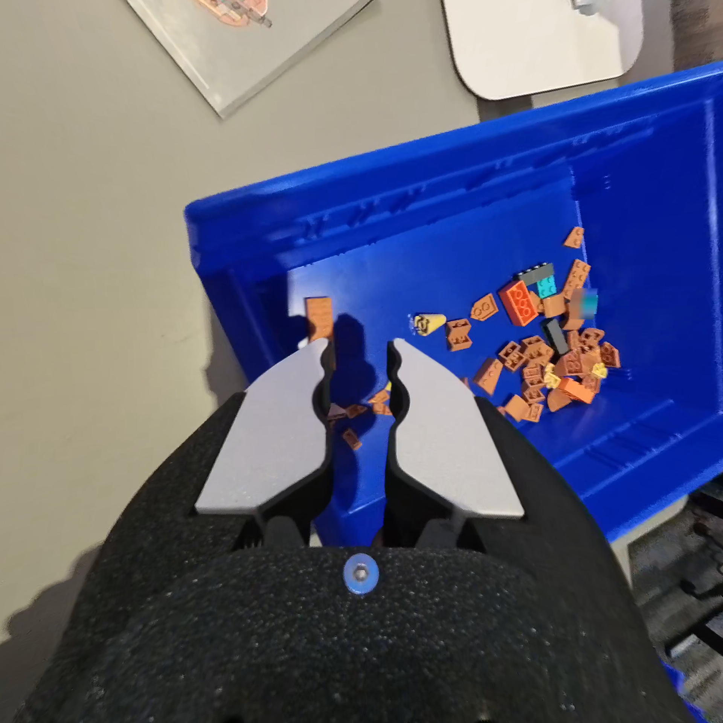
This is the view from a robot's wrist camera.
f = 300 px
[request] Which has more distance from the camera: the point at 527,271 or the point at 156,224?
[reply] the point at 527,271
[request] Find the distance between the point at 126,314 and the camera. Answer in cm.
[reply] 17.7 centimetres
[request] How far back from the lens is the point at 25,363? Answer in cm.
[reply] 16.8 centimetres
